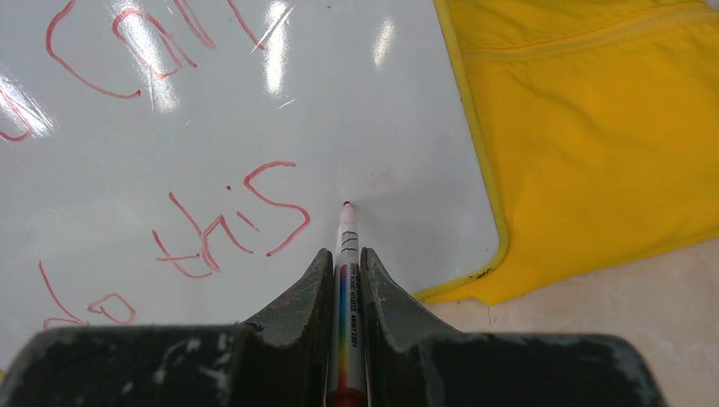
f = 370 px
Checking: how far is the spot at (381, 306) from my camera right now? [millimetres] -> 88 mm.
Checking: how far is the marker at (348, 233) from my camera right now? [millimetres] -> 167 mm.
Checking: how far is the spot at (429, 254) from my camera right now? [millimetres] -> 222 mm.
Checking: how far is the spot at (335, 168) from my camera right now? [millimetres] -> 195 mm.
